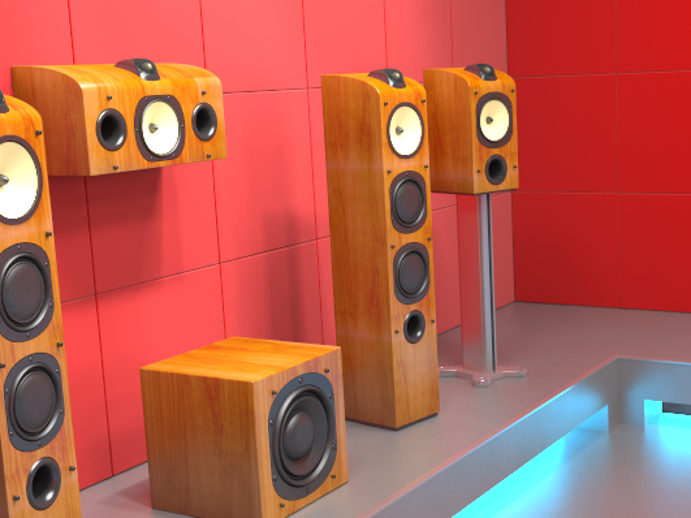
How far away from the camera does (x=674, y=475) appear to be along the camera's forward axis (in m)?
3.57

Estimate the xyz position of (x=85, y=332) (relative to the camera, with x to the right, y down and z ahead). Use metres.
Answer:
(-0.67, 0.19, 3.04)

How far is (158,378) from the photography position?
2.80 m

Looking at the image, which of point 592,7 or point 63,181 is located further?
point 592,7

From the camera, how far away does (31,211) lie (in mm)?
2185

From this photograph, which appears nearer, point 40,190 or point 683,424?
point 40,190

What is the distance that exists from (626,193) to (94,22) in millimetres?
2577

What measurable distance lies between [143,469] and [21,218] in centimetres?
123

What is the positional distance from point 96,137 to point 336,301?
1.00 m

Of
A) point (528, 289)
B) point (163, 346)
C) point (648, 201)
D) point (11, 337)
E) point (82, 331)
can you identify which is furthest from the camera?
point (528, 289)

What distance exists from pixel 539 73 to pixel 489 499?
84.9 inches

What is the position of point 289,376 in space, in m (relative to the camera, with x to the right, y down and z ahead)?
(-0.13, 0.28, 2.76)

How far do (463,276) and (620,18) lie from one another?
1503 millimetres

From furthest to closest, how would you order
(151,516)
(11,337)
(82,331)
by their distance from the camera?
(82,331) > (151,516) > (11,337)

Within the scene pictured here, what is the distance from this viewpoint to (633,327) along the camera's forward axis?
454 cm

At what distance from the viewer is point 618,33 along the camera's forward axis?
4719mm

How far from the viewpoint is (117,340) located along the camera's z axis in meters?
3.14

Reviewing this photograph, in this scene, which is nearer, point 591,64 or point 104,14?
point 104,14

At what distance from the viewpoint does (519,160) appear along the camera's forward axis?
5.06m

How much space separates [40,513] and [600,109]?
327 cm

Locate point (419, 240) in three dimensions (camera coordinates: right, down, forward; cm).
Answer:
(22, -6, 339)

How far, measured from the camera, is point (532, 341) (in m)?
4.40

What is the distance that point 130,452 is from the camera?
320 centimetres
